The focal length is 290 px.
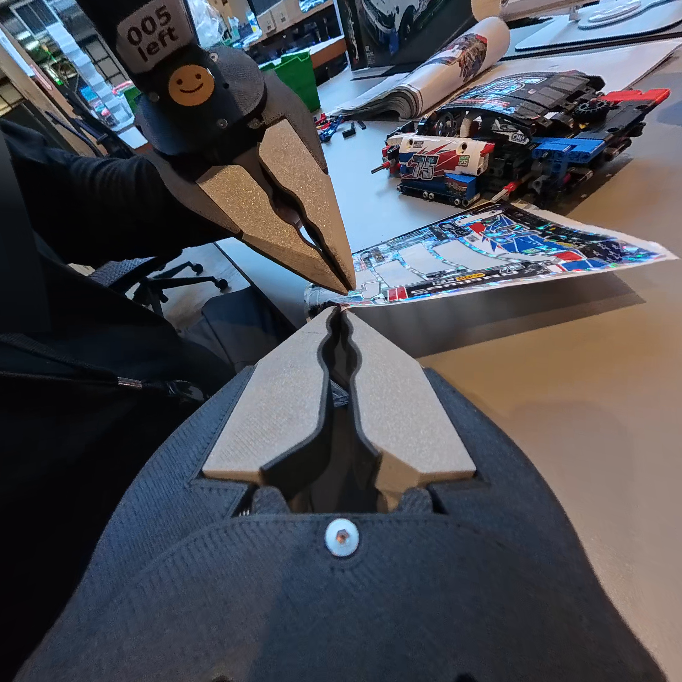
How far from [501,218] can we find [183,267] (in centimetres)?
192.9

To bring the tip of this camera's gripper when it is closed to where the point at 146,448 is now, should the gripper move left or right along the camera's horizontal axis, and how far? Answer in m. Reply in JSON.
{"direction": "left", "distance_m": 0.133}

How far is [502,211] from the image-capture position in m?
0.237

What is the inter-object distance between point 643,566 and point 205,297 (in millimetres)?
1800

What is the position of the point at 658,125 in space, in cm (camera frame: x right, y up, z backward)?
(28.4, 19.3, -25.6)

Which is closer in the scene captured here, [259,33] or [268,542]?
[268,542]

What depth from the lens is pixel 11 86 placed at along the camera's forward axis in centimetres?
402.9

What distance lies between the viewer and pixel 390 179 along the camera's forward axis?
35.9 centimetres

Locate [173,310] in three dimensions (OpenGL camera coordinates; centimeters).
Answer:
(-97.7, 17.5, -166.8)

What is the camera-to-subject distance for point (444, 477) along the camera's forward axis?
2.51 inches

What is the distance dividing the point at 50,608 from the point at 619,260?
1.113ft

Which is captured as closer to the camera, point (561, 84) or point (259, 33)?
point (561, 84)

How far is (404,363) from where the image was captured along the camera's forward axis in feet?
0.323

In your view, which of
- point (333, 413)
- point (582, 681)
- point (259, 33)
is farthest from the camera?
point (259, 33)

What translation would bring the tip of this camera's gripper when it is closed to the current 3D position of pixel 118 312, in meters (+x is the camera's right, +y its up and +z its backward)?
(-0.205, 0.012, -0.112)

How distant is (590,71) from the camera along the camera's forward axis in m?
0.354

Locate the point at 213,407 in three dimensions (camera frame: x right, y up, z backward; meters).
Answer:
(-0.036, -0.019, -0.080)

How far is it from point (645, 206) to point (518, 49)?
50.9 cm

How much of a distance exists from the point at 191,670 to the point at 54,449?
0.596 feet

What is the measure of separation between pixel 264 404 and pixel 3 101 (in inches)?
283.15

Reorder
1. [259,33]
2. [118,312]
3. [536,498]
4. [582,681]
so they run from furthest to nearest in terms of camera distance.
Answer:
[259,33], [118,312], [536,498], [582,681]

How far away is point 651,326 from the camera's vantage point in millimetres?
155

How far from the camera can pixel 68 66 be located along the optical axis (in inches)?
152.45

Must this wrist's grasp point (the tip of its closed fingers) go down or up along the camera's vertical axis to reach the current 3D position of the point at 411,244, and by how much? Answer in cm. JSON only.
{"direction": "up", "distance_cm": 6.7}

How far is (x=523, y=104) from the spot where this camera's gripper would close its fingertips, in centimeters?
23.0

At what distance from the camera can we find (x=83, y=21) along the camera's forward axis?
11.858 feet

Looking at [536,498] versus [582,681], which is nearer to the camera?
[582,681]
